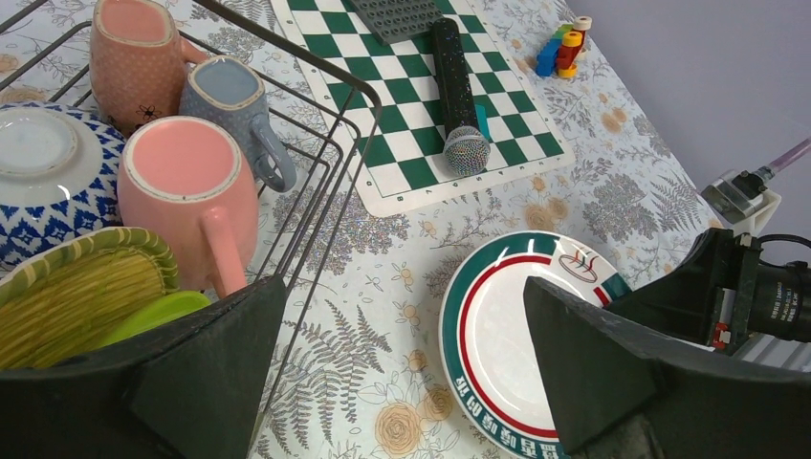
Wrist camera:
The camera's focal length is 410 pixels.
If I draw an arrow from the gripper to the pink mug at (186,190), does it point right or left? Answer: left
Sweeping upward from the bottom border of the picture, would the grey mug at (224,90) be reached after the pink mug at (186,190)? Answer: yes
